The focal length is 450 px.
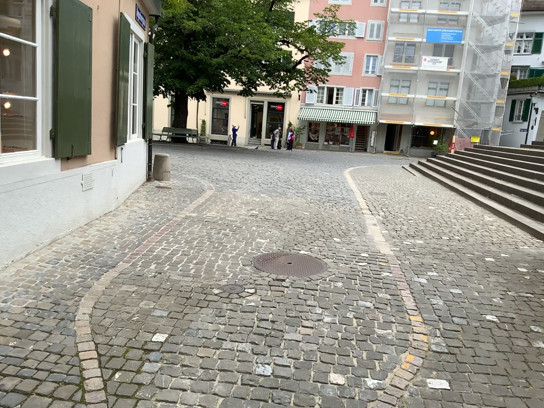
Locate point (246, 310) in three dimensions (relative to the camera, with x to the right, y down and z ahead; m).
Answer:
(-0.15, 0.75, 3.22)

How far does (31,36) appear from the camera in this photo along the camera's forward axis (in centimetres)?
388

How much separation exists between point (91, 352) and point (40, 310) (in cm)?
66

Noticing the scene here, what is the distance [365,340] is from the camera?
2.92m

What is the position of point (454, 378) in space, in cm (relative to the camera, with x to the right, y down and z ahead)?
(106, 98, 255)

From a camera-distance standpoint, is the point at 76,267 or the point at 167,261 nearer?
the point at 76,267

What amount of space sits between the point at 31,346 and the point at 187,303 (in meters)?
1.04

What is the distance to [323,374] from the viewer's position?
2480 mm

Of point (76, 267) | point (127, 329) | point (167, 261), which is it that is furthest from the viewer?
point (167, 261)

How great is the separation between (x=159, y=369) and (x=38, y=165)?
7.59 ft

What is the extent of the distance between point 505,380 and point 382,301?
113 cm

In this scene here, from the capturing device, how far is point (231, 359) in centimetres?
257

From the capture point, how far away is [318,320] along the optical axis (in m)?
3.14

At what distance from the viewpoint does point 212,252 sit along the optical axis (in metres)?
4.46

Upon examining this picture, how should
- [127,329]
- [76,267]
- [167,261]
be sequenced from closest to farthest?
[127,329] < [76,267] < [167,261]

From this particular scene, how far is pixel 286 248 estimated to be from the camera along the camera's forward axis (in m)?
4.79

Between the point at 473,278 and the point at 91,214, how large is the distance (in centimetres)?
393

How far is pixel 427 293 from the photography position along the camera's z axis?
3.84m

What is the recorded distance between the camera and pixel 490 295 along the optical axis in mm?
3879

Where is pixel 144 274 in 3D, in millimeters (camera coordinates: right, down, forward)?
(-1016, 577, 3736)

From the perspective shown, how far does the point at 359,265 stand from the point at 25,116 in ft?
10.9

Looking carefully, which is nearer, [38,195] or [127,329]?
[127,329]

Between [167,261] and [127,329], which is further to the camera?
[167,261]
